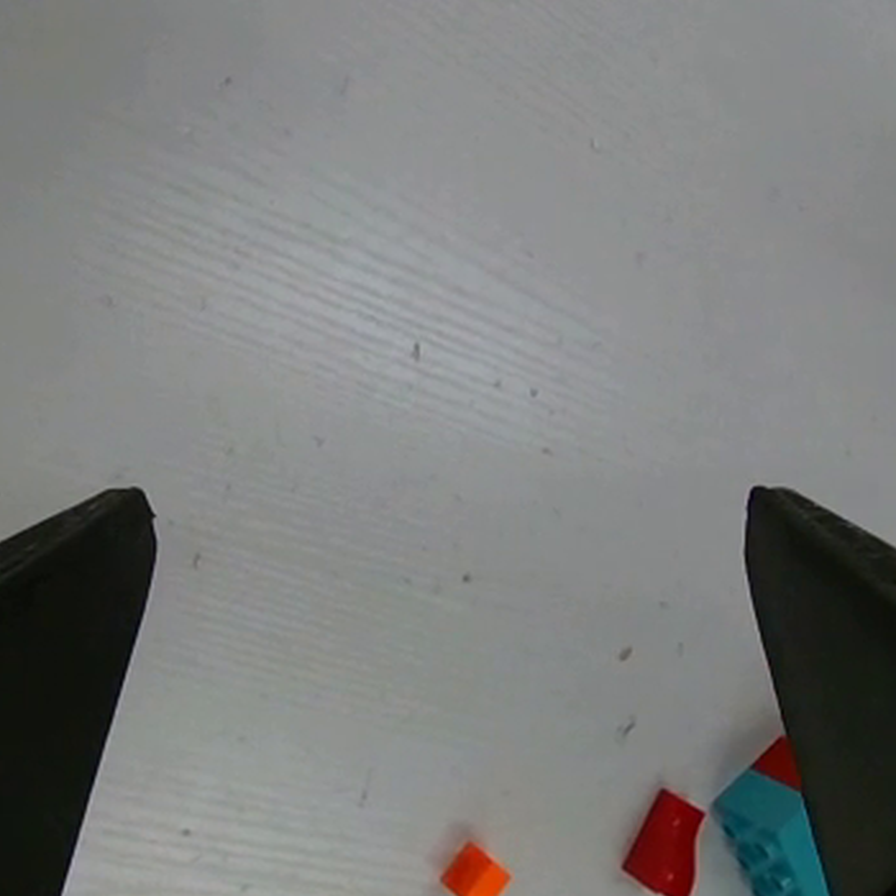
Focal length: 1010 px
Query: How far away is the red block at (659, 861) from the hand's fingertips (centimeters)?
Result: 25 centimeters.
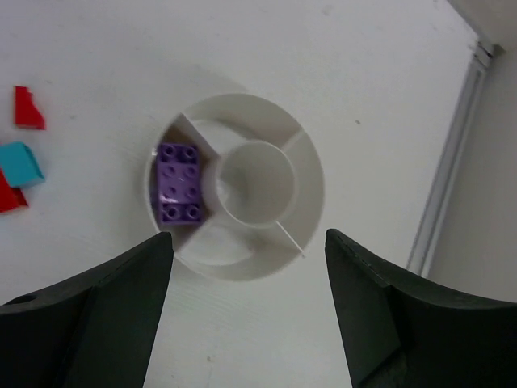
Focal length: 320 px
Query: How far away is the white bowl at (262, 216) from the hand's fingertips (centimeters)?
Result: 9 centimeters.
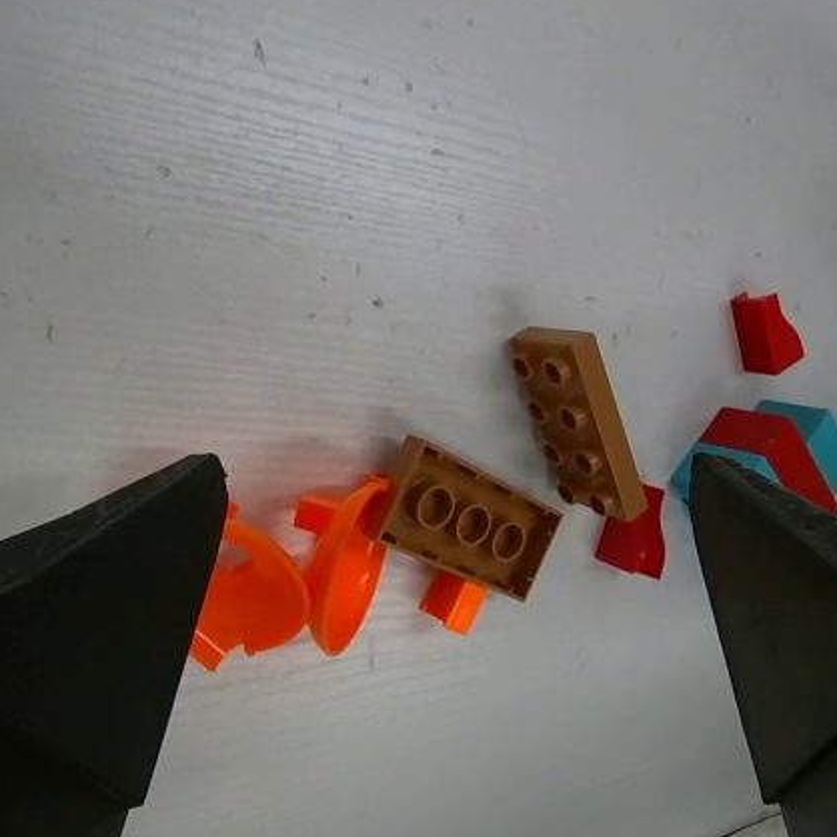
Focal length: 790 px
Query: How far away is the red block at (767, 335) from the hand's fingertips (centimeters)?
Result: 20 centimeters.
